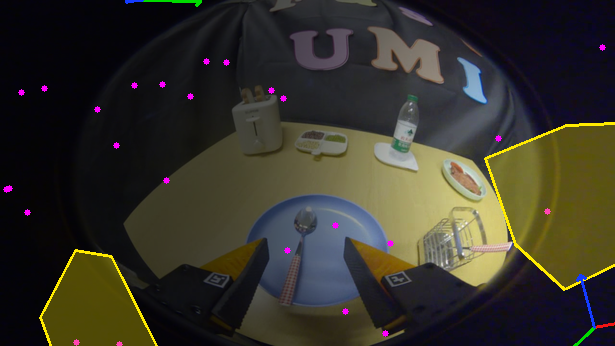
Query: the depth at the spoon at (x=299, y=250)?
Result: about 204 mm
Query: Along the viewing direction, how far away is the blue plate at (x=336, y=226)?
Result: about 251 mm
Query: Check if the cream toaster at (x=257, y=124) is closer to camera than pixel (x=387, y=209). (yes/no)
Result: no
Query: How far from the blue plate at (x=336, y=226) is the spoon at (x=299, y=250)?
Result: about 80 mm
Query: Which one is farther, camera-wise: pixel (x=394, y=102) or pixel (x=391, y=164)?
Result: pixel (x=394, y=102)
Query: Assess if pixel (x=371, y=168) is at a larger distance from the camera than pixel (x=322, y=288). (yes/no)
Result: yes
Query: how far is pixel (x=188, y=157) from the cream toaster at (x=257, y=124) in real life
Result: about 562 mm
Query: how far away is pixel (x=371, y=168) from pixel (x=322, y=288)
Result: about 342 mm
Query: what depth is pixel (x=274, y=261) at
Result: about 198 mm
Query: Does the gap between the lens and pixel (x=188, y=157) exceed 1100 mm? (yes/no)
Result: no
